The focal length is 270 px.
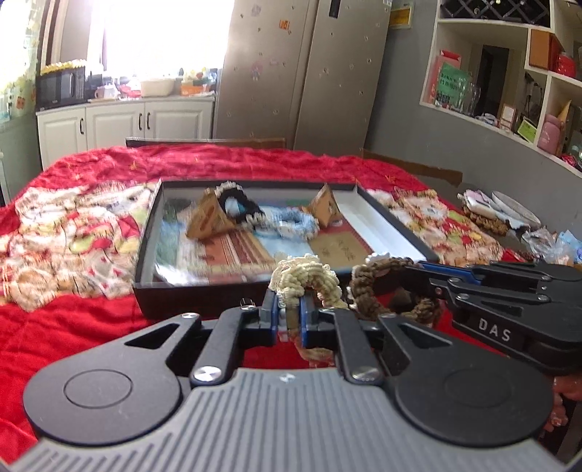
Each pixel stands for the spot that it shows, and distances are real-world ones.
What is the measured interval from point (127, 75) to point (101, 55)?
14.09 inches

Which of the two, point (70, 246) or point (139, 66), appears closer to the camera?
point (70, 246)

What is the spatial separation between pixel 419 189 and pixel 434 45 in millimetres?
1074

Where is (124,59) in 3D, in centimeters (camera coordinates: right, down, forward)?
(-129.7, -136.7, 153.1)

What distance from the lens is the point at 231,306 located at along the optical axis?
0.218 metres

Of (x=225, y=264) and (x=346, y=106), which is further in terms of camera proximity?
(x=346, y=106)

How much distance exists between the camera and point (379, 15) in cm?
116.6

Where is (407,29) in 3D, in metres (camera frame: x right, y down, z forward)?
(0.712, -1.211, 1.169)

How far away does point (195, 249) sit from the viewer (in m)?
0.289

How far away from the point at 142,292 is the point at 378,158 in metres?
0.837

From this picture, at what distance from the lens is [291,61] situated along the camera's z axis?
1238mm

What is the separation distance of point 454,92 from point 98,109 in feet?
6.860

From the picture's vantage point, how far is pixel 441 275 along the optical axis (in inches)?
6.63

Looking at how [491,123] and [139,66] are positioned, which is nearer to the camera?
[491,123]

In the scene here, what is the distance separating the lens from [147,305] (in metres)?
0.194

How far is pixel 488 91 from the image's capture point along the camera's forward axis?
1729mm

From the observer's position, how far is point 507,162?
783 millimetres

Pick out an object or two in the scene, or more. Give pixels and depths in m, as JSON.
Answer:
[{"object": "red-clothed bench", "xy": [73, 320], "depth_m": 0.175}, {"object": "black box", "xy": [200, 301], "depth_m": 0.207}, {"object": "black tray", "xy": [146, 232], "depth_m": 0.252}, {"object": "red cloth", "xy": [91, 320], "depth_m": 0.183}]
